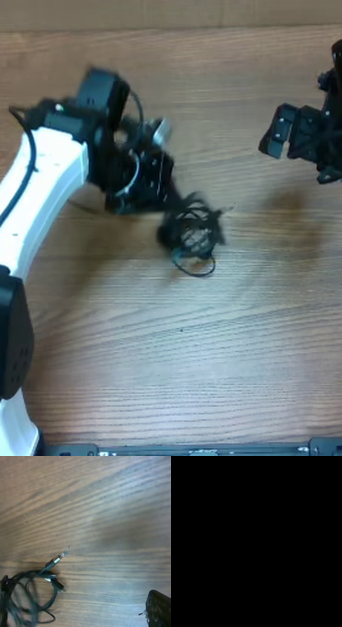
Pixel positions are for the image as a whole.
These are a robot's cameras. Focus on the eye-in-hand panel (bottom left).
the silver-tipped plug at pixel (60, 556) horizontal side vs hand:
left
